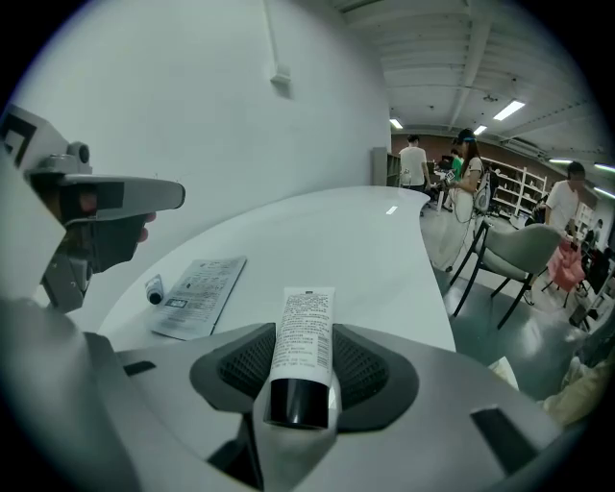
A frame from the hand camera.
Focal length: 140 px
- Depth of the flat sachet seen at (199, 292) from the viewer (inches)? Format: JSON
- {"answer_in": 6.9}
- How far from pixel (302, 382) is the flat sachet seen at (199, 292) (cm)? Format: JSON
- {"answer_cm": 18.1}
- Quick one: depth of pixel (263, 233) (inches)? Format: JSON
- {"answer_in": 12.9}
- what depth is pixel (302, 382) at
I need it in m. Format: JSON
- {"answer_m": 0.073}
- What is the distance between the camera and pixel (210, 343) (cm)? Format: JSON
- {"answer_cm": 6.7}
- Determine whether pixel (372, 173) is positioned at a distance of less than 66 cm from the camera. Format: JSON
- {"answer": false}
